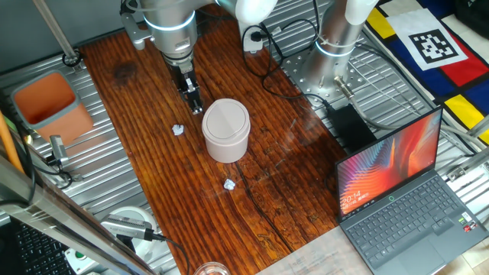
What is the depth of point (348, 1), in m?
0.887
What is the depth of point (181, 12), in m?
0.656
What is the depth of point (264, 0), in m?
0.624
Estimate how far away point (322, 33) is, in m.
1.047
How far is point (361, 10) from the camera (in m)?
0.917
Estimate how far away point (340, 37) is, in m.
1.012
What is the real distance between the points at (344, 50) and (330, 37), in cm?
7.3
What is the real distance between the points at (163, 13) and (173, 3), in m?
0.028
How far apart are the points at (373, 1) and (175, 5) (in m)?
0.551
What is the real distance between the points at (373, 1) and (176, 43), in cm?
53.5
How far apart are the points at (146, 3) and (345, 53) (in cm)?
66.2
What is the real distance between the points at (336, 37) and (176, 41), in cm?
51.5
